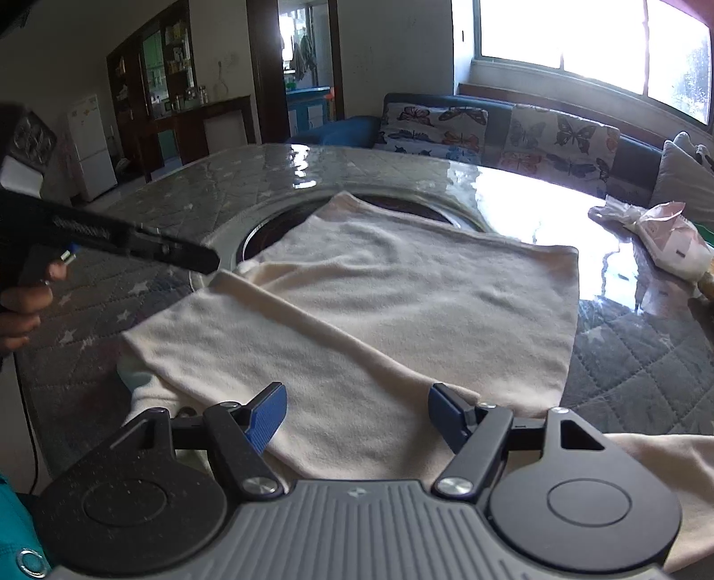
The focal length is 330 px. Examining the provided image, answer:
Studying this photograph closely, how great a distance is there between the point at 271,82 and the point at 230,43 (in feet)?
1.912

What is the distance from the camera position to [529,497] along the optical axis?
0.154 feet

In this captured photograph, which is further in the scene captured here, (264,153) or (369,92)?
(369,92)

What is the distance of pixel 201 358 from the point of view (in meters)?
0.204

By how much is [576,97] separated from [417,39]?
120.2cm

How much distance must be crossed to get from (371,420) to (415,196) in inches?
13.16

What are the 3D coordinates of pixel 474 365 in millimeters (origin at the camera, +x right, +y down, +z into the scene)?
(72, 35, 193)

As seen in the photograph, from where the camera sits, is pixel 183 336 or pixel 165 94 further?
pixel 165 94

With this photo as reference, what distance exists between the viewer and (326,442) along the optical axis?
16.0 centimetres

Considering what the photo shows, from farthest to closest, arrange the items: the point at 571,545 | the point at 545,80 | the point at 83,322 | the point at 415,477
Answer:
the point at 545,80 → the point at 83,322 → the point at 415,477 → the point at 571,545

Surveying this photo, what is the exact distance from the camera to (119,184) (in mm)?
3426

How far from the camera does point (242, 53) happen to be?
2074 millimetres

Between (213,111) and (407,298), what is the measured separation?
9.427ft

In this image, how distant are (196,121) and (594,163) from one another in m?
2.880

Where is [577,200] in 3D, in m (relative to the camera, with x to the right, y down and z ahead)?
(0.348, -0.172, 0.421)

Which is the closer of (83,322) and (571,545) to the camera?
(571,545)

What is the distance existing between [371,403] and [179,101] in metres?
3.403

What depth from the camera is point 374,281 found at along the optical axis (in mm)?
273

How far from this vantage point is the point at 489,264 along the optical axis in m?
0.281

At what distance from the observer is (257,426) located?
3.86 inches

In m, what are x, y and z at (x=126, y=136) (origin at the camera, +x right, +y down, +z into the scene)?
(-3.164, -2.373, 3.276)

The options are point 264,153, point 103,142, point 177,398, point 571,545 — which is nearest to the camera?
point 571,545

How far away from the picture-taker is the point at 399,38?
1556mm
